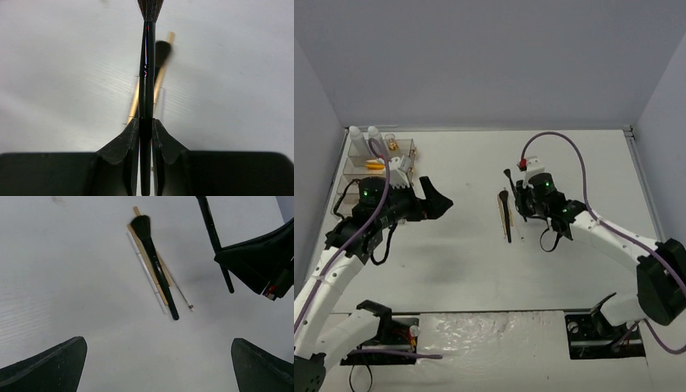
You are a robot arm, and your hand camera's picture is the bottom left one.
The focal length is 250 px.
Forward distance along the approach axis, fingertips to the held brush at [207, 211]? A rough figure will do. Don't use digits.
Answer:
Two hundred twenty-seven millimetres.
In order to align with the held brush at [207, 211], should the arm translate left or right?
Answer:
Right.
